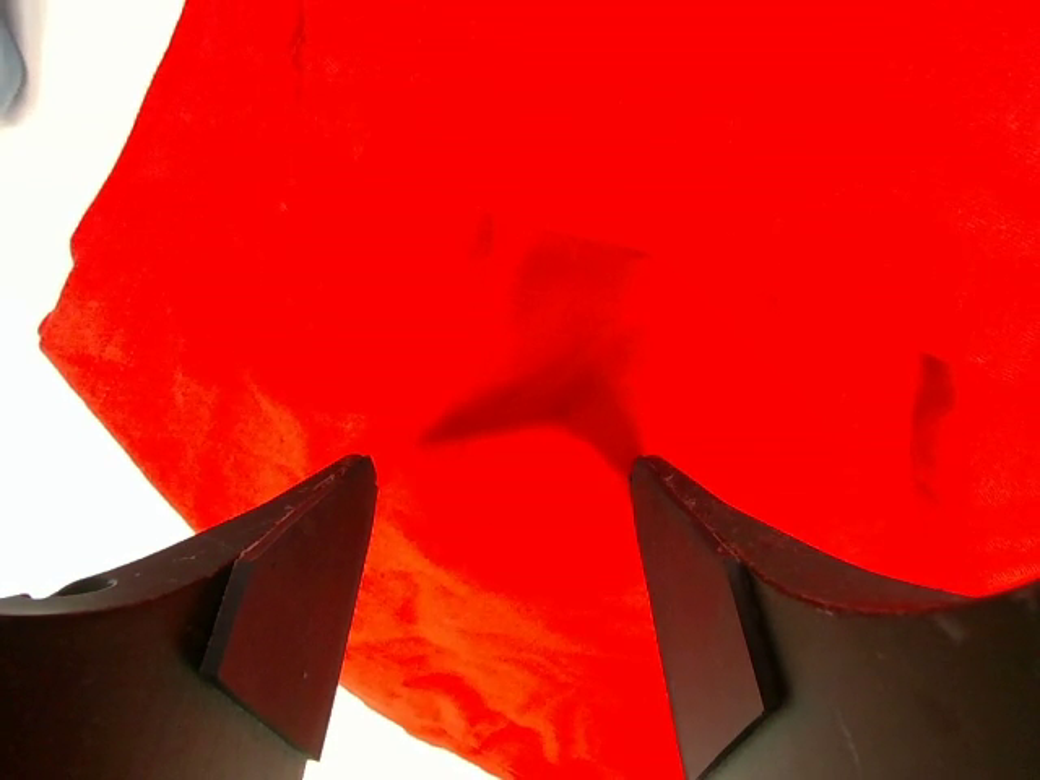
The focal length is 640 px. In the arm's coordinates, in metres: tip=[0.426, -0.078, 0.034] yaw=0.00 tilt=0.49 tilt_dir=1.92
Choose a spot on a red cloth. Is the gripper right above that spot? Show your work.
Red cloth: at (504, 251)
Where the gripper would land: (511, 441)
Offset right in the picture ≈ 0.000 m
Offset up in the picture ≈ 0.048 m
Picture right, in the arm's axes = (cos(yaw), sin(yaw)) = (cos(0.00), sin(0.00)) = (1.000, 0.000)
Picture up, in the arm's axes = (-sin(yaw), cos(yaw)) = (0.000, 1.000)
Move = offset right × picture right + offset up × picture up = 0.000 × (1.000, 0.000) + 0.048 × (0.000, 1.000) = (0.000, 0.048) m
Target = tip + move = (0.426, -0.078) + (0.000, 0.048) = (0.426, -0.030) m
Distance to move = √(0.000² + 0.048²) = 0.048 m
Lined up (within 0.02 m)? 0.048 ≥ 0.02, so no
